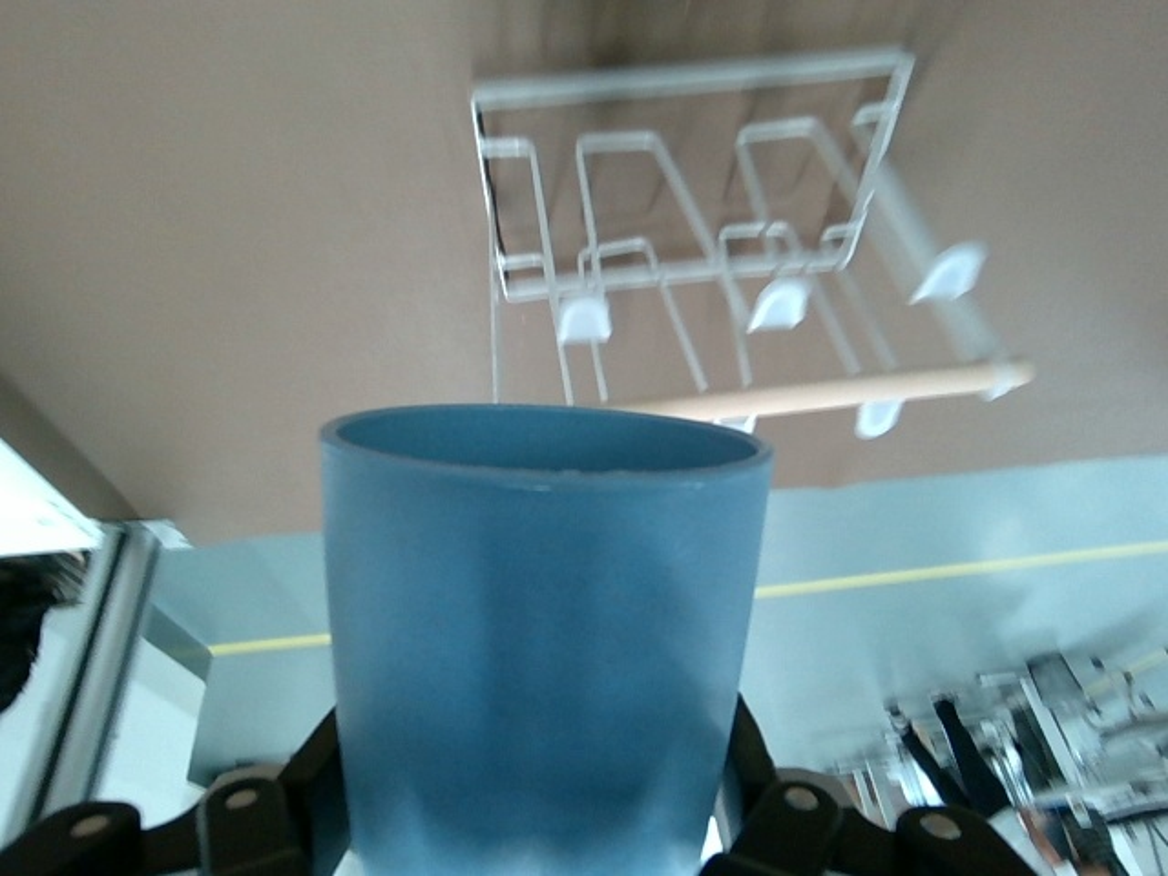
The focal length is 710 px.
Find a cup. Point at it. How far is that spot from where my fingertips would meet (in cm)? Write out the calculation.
Where the fingertips would meet: pixel (545, 713), depth ≈ 16.4 cm
Cup: pixel (542, 628), depth ≈ 9.3 cm
Forward = object depth - fingertip depth = 9.3 - 16.4 = -7.1 cm
Right of the fingertips ≈ 0.4 cm
Down from the fingertips ≈ -3.8 cm
Total distance = √(forward² + right² + down²) = √((-7.1)² + 0.4² + (-3.8)²) = 8.1 cm
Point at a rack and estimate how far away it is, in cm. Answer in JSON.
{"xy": [694, 221], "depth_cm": 41.7}
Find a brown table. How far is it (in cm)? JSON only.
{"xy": [239, 221], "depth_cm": 39.6}
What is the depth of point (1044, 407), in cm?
65.4
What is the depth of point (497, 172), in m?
0.39
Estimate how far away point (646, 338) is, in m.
0.51
